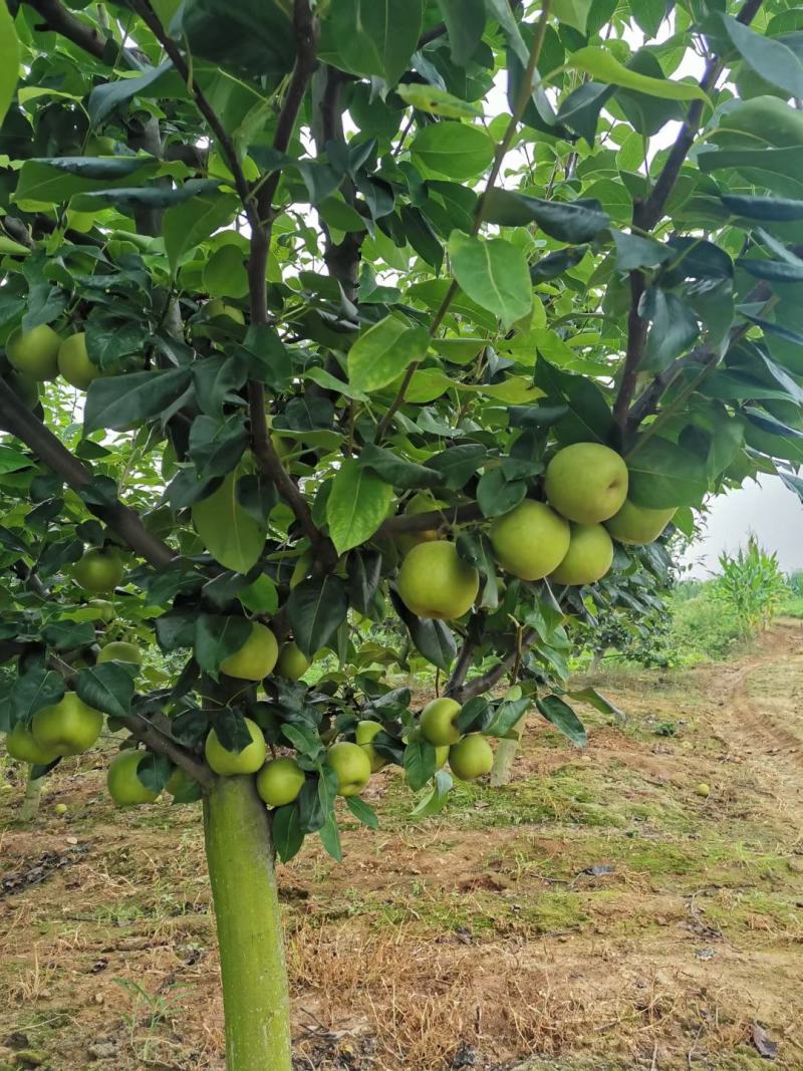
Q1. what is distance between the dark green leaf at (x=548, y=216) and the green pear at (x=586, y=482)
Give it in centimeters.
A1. 28.7 centimeters

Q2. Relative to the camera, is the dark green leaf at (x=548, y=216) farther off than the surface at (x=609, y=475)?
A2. nope

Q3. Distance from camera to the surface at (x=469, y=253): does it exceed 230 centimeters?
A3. nope

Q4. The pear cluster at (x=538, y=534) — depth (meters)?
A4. 1.152 meters

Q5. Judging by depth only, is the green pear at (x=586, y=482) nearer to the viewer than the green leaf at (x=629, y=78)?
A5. nope

